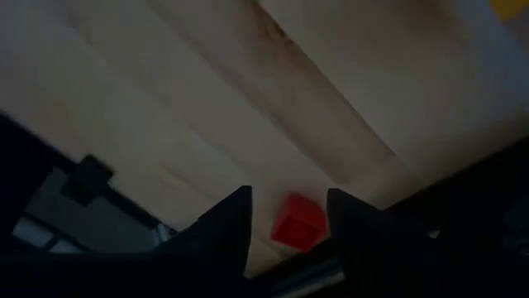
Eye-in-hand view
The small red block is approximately 1.5 inches in width.
